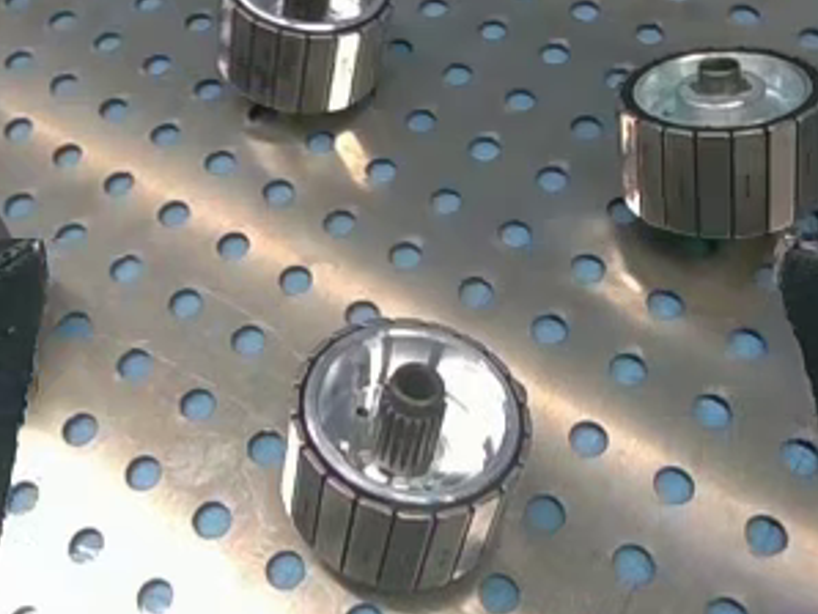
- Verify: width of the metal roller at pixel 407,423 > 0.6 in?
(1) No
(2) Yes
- (2) Yes
